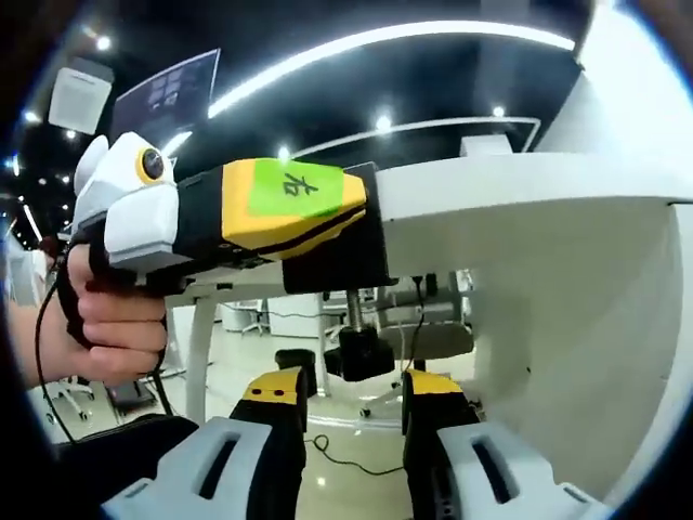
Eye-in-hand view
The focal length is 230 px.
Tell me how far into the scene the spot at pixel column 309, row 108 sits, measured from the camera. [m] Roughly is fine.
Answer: It's 2.41 m away.
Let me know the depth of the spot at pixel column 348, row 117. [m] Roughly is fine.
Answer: Depth: 2.64 m.
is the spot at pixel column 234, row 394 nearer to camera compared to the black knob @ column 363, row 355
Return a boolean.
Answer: False
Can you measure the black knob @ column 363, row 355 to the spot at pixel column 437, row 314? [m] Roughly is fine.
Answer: I'd say 1.26 m.
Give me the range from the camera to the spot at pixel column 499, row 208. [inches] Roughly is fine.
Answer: The depth is 3 in.
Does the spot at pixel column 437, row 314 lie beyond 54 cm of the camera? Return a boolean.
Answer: True
